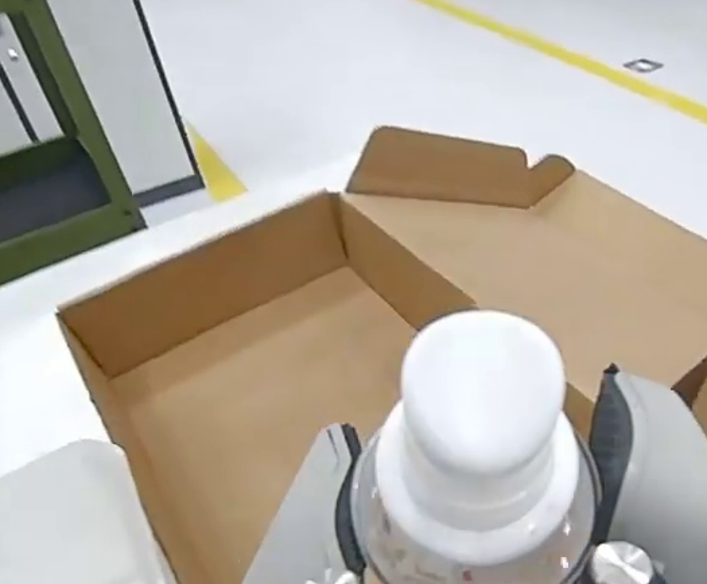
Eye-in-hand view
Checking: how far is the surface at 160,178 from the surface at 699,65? 195.0 centimeters
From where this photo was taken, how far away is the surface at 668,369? 35.6 centimeters
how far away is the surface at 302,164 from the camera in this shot 218.5 centimeters
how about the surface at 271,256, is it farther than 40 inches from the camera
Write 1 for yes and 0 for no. 0
